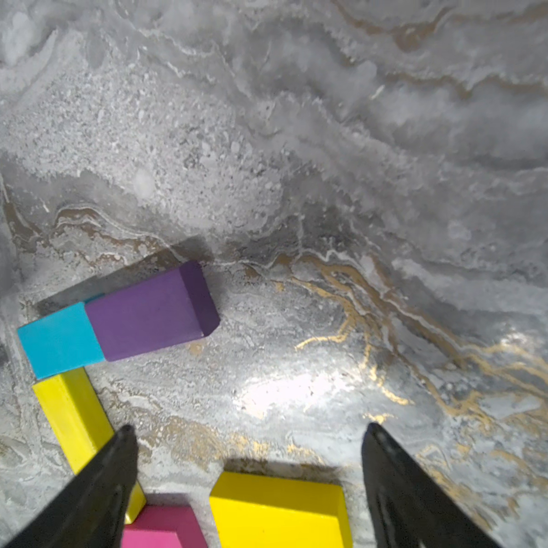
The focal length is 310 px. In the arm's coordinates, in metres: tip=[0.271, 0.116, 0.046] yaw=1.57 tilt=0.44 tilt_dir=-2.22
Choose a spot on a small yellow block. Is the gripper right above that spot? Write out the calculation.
Small yellow block: at (278, 511)
Where the gripper would land: (289, 373)
Error right in the picture ≈ 0.000 m
Error up in the picture ≈ -0.054 m
Picture right, in the arm's axes = (cos(yaw), sin(yaw)) = (cos(1.57), sin(1.57)) = (0.001, 1.000)
Picture up, in the arm's axes = (-sin(yaw), cos(yaw)) = (-1.000, 0.001)
Move = error right * picture right + error up * picture up = 0.000 * (0.001, 1.000) + (-0.054) * (-1.000, 0.001) = (0.054, 0.000) m
New position = tip + move = (0.271, 0.116) + (0.054, 0.000) = (0.325, 0.116) m
Distance to move = sqrt(0.054^2 + 0.000^2) = 0.054 m
Lined up (within 0.02 m)? 0.054 >= 0.02, so no
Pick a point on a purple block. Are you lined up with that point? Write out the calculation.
Purple block: at (150, 316)
Where the gripper would land: (289, 373)
Error right in the picture ≈ -0.059 m
Error up in the picture ≈ 0.023 m
Picture right, in the arm's axes = (cos(yaw), sin(yaw)) = (cos(1.57), sin(1.57)) = (0.001, 1.000)
Picture up, in the arm's axes = (-sin(yaw), cos(yaw)) = (-1.000, 0.001)
Move = error right * picture right + error up * picture up = -0.059 * (0.001, 1.000) + 0.023 * (-1.000, 0.001) = (-0.023, -0.059) m
New position = tip + move = (0.271, 0.116) + (-0.023, -0.059) = (0.248, 0.057) m
Distance to move = sqrt((-0.023)^2 + (-0.059)^2) = 0.063 m
Lined up (within 0.02 m)? 0.063 >= 0.02, so no
